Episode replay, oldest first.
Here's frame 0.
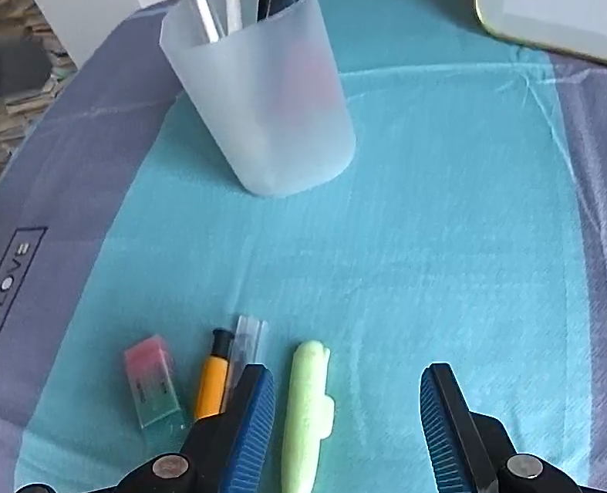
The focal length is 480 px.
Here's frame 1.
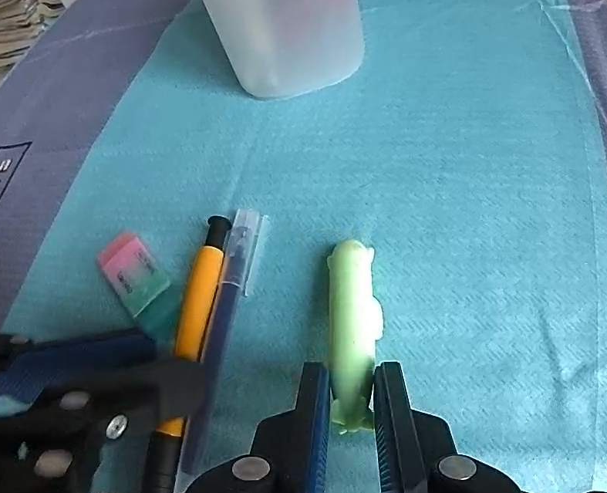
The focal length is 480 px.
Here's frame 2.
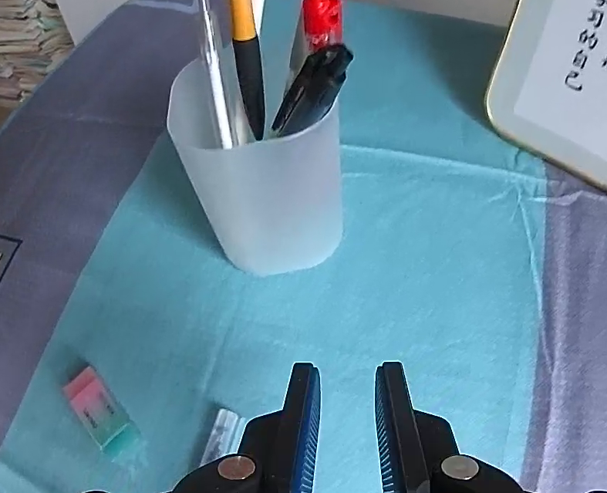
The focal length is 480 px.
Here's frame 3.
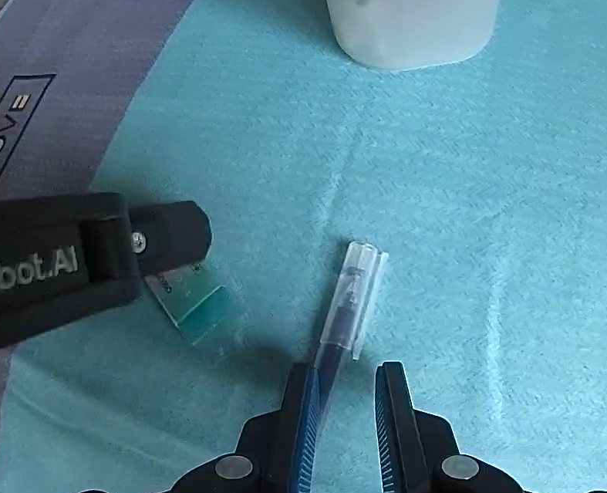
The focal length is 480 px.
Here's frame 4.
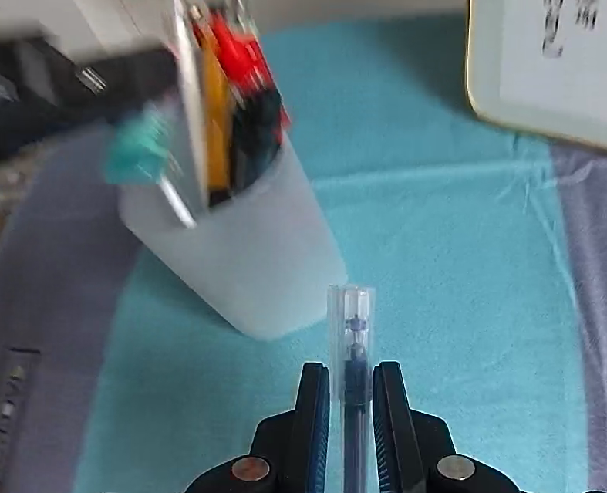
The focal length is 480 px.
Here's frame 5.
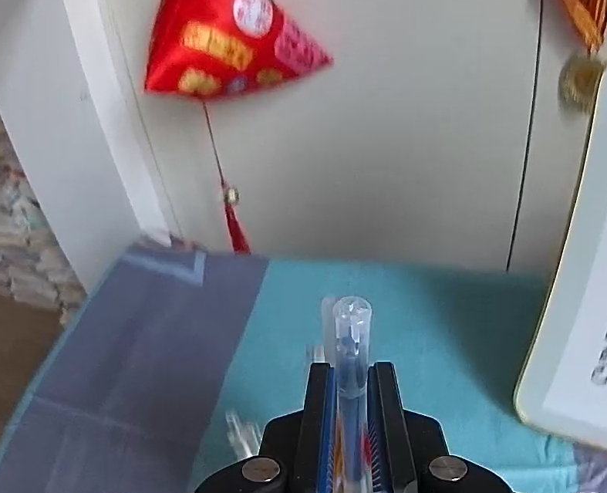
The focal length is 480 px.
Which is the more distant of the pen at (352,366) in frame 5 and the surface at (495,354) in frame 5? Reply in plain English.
Depth comparison of the pen at (352,366) in frame 5 and the surface at (495,354) in frame 5: the farther is the surface at (495,354) in frame 5.

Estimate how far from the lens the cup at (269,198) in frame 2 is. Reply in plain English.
Relative to the camera, the cup at (269,198) in frame 2 sits at a depth of 7.7 inches.

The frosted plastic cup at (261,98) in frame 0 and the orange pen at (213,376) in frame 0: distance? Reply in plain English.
The orange pen at (213,376) in frame 0 lies at a distance from the frosted plastic cup at (261,98) in frame 0 of about 4.5 inches.

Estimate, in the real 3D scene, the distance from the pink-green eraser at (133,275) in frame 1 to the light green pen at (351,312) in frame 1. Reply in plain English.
The segment joining the pink-green eraser at (133,275) in frame 1 and the light green pen at (351,312) in frame 1 has a length of 3.5 inches.

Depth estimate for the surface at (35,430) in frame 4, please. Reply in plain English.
Along the camera's viewing axis, the surface at (35,430) in frame 4 is 9.7 inches out.

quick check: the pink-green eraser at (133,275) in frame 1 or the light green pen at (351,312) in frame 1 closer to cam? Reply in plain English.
Between the pink-green eraser at (133,275) in frame 1 and the light green pen at (351,312) in frame 1, the one closer to the camera is the light green pen.

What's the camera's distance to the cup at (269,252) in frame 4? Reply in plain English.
The cup at (269,252) in frame 4 appears at a camera distance of 7.1 inches.

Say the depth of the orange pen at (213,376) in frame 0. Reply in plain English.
Measured from the camera, the orange pen at (213,376) in frame 0 is 7.2 inches away.

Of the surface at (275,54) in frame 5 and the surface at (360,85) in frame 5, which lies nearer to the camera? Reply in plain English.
Of the surface at (360,85) in frame 5 and the surface at (275,54) in frame 5, the one nearer the lens is the surface at (275,54) in frame 5.

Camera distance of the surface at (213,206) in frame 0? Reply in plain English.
Relative to the camera, the surface at (213,206) in frame 0 sits at a depth of 9.9 inches.

